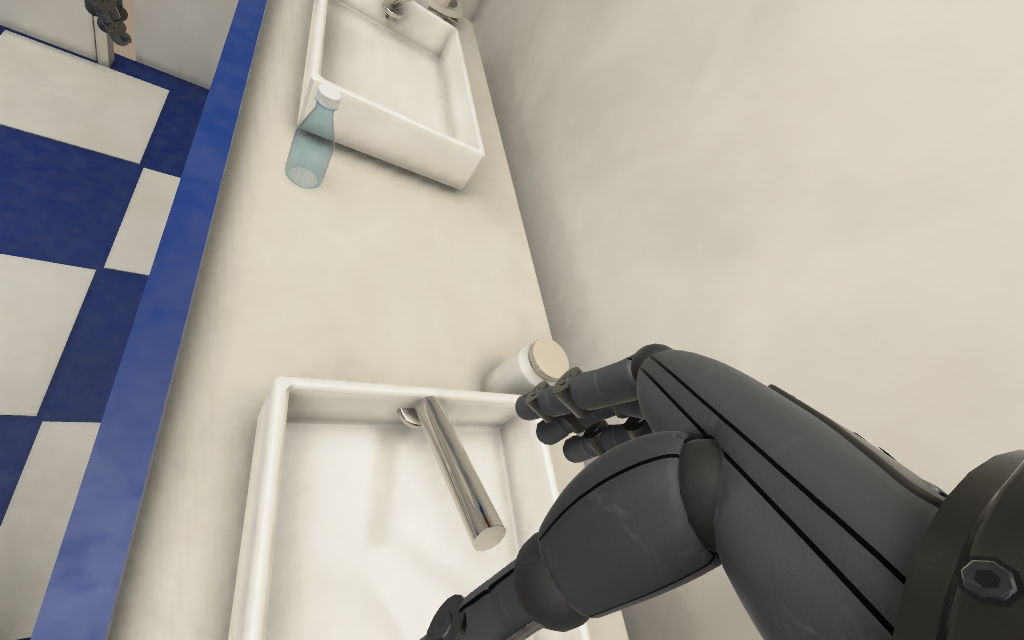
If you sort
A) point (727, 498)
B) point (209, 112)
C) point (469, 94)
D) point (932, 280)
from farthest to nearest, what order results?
point (469, 94)
point (209, 112)
point (932, 280)
point (727, 498)

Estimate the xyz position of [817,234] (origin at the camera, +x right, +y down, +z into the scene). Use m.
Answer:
(0.416, -0.116, 0.573)

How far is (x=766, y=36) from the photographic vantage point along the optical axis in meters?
0.680

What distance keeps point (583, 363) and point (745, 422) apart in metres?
0.832

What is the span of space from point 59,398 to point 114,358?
5.53 inches

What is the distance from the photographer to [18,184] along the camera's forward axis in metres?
1.217

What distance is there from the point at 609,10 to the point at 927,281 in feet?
3.026

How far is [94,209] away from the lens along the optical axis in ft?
4.253

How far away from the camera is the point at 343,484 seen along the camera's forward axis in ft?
1.506

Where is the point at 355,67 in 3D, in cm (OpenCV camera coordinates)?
(-32.6, -52.6, 87.8)

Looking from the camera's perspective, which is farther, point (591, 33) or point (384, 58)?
point (591, 33)

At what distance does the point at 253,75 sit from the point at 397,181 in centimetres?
29.0

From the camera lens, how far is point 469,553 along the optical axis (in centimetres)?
49.8

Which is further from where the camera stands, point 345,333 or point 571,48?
point 571,48

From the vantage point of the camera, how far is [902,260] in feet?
1.626

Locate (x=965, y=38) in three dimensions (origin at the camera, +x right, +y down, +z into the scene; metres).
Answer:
(0.520, -0.323, 0.483)

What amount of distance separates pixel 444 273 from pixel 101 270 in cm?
117.5

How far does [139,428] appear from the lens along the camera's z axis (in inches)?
15.03

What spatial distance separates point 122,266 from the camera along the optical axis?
1255 millimetres

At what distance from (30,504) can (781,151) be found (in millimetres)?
1620

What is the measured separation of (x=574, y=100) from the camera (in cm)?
107.6

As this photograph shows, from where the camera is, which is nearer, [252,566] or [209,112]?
[252,566]

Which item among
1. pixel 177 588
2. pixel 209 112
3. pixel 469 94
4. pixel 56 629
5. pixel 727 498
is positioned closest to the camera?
pixel 727 498
